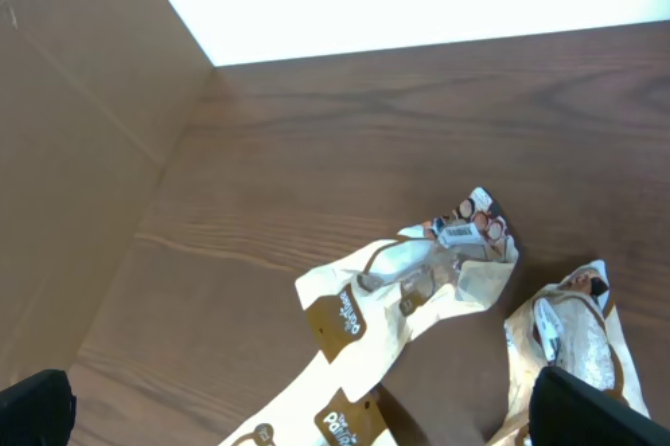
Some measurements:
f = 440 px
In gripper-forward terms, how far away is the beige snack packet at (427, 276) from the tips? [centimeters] 28.7 centimeters in the pointing direction.
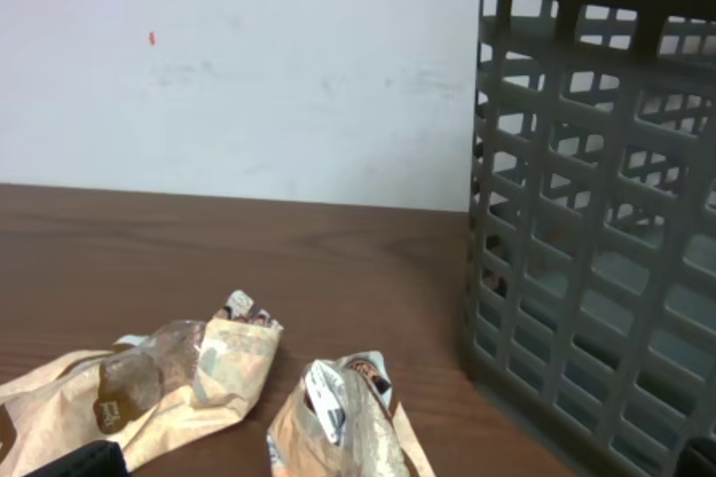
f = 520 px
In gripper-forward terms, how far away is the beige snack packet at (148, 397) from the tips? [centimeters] 17.0 centimeters in the pointing direction.
